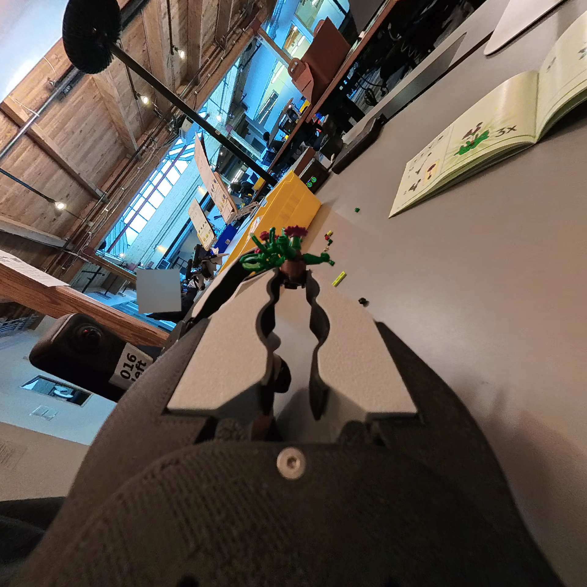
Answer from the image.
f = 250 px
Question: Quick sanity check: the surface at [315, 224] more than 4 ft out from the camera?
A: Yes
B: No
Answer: B

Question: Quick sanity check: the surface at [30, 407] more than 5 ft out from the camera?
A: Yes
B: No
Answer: A

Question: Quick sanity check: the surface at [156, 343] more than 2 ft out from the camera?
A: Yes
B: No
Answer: A

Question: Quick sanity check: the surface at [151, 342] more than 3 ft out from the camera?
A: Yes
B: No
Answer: A

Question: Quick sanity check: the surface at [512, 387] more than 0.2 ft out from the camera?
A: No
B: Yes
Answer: B

